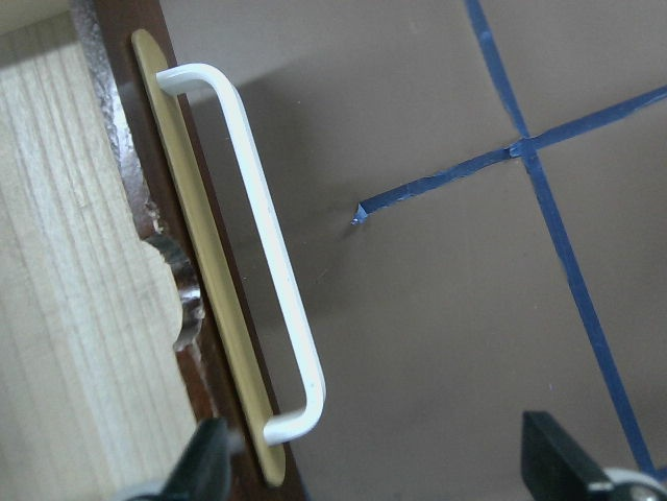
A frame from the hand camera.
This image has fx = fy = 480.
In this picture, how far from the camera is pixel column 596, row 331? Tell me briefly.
Pixel column 596, row 331 sits about 32.1 centimeters away.
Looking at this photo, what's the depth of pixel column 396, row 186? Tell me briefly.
It's roughly 33.5 centimeters from the lens.
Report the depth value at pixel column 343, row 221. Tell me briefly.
Maybe 34.4 centimeters.
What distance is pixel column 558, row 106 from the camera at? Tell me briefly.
Somewhere near 31.3 centimeters.
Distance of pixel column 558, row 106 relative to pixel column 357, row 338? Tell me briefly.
Somewhere around 20.5 centimeters.
